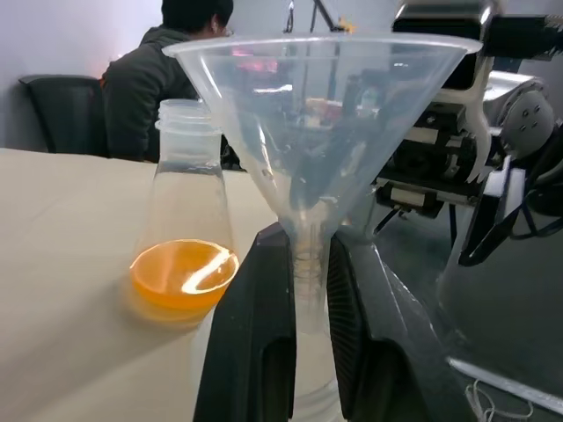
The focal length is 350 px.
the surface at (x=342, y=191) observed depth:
87 mm.
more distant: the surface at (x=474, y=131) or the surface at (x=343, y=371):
The surface at (x=474, y=131).
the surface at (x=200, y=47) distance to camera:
83 mm.
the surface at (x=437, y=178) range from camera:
183 mm.
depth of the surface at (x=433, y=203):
190 mm.
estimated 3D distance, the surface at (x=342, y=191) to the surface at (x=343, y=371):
41 mm.
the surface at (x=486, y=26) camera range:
141 mm.
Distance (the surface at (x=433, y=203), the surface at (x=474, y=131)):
43 mm.
